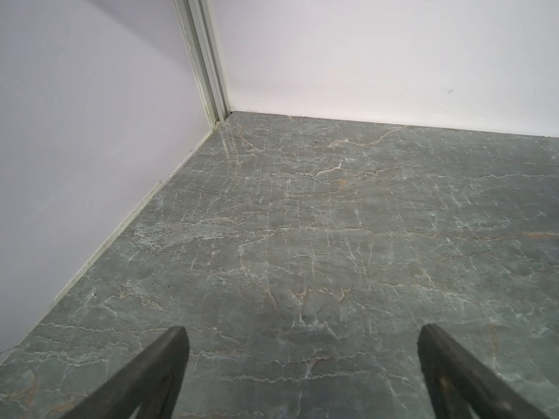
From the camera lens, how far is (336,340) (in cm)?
17.2

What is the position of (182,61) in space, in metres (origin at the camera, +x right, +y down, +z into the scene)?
(-0.153, -0.221, 0.386)

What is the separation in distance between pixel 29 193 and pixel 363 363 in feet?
1.048

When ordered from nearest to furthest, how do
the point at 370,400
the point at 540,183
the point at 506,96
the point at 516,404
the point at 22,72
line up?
the point at 516,404 → the point at 370,400 → the point at 22,72 → the point at 540,183 → the point at 506,96

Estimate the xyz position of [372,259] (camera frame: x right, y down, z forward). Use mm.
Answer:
(86, 43, 212)

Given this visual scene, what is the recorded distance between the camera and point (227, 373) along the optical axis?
16.7 centimetres

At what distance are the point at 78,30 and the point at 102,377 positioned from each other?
30.4 cm

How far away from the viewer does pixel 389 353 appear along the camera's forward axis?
0.162 meters

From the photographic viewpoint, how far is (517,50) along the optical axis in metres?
0.293

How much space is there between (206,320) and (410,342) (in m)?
0.155

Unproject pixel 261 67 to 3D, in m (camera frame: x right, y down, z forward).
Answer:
(-0.030, -0.234, 0.415)

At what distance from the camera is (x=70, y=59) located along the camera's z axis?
25.3cm

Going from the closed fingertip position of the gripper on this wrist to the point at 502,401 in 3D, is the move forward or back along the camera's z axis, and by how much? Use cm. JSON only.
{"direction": "back", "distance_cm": 3.9}

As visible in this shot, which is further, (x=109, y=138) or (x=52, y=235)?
(x=109, y=138)

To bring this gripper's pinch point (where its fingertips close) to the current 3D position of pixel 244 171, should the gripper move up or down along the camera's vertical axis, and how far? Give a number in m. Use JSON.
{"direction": "up", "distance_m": 0.097}

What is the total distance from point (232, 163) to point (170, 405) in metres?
0.276

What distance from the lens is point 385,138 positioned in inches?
13.46

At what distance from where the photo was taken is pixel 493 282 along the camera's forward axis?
18.5 cm

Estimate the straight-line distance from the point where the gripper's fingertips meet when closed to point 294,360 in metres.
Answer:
0.087

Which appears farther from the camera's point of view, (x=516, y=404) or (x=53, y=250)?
(x=53, y=250)

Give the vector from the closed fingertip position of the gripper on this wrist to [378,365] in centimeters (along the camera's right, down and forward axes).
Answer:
(6.1, 5.1, 6.3)

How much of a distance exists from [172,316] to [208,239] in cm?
7.3

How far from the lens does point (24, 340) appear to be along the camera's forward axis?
200mm

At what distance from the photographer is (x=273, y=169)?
1.039 ft

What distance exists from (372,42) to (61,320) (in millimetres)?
473

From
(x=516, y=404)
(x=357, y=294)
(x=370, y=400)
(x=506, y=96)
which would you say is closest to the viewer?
(x=516, y=404)

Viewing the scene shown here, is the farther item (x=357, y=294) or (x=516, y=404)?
(x=357, y=294)
